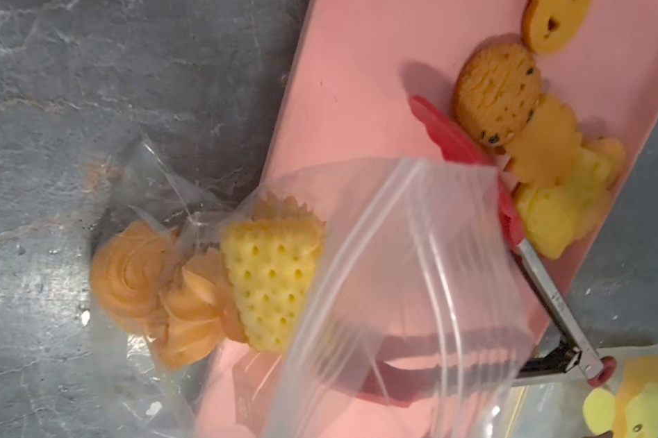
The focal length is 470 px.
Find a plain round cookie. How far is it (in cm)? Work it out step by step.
Pixel: (498, 87)
Opposite edges: (459, 75), (533, 109)
Span in the image = √((533 - 459)² + (109 - 75)²) = 81 px
Actual span ≈ 3.9 cm
Depth = focal length · actual span / span in the image = 470 · 3.9 / 81 = 22.6 cm
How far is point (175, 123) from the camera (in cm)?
17.8
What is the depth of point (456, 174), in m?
0.228
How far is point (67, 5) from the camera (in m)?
0.151
